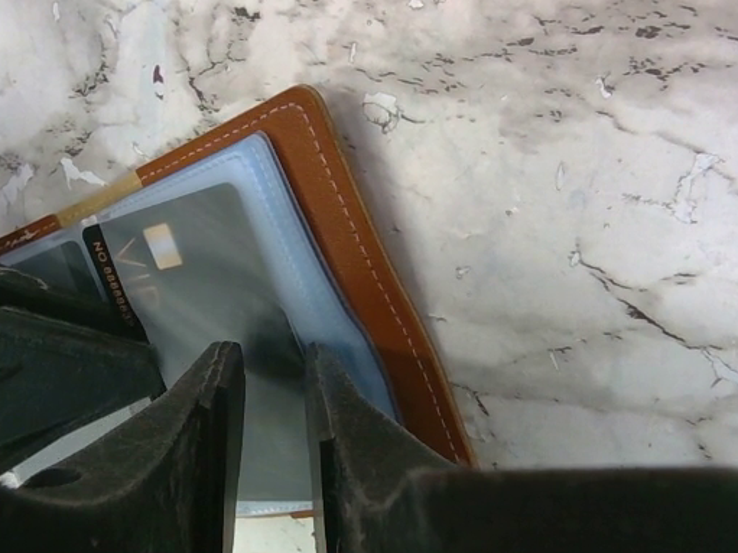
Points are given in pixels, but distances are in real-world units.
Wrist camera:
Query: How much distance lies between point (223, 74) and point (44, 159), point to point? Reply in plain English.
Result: approx 2.9 inches
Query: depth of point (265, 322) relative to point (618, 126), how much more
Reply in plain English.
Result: Looks like 1.4 inches.
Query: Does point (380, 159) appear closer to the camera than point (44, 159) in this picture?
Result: yes
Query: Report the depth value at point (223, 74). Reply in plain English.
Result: About 5.7 inches from the camera.
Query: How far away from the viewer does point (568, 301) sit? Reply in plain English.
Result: Point (568, 301) sits about 5.0 inches away.
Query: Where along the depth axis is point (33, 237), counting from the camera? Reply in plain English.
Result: About 7.1 inches from the camera.
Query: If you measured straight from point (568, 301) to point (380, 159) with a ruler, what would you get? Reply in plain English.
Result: That's roughly 1.9 inches.
